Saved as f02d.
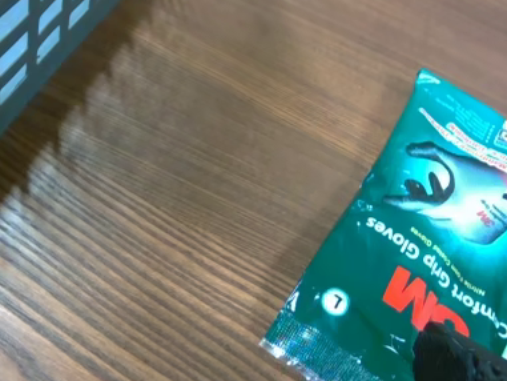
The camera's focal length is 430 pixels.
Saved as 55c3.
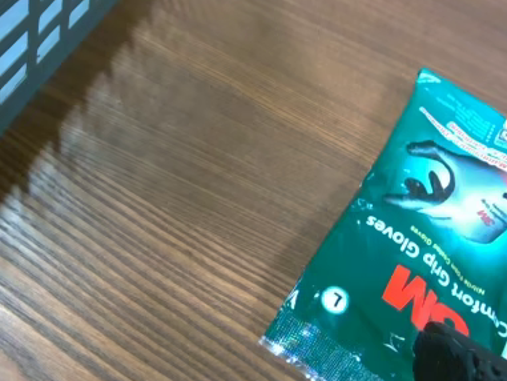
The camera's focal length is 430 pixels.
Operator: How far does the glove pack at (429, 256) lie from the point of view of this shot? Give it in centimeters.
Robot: about 29.2 centimetres
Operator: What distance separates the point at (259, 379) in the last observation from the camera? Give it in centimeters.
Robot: about 23.5 centimetres
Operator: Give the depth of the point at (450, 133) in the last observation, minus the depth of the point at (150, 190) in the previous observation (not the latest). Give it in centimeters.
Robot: 9.2 centimetres
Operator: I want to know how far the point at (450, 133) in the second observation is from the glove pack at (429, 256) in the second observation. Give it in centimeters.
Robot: about 11.8 centimetres
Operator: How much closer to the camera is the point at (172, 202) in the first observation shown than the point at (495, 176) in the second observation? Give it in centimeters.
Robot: 8.4 centimetres
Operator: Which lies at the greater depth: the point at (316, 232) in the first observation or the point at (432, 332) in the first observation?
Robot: the point at (316, 232) in the first observation
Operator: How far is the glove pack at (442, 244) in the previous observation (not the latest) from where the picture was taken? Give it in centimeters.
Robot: about 30.2 centimetres
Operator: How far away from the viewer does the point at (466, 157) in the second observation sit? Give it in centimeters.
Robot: about 35.4 centimetres
